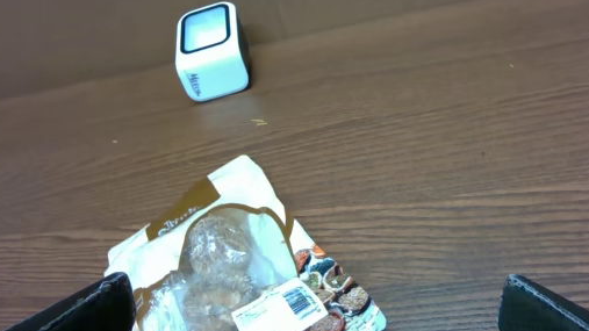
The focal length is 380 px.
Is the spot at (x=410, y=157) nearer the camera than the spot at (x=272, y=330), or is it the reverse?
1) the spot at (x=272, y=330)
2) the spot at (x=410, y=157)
1
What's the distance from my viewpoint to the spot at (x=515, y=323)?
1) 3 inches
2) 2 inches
1
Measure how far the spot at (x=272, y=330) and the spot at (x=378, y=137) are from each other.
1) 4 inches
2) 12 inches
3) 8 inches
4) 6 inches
3
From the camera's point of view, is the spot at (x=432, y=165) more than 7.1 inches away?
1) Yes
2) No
1
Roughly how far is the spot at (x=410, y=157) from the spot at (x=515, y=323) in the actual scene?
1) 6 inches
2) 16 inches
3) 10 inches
3
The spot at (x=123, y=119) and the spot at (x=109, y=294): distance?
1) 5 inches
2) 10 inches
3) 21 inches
3
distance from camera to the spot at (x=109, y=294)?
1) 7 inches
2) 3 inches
2
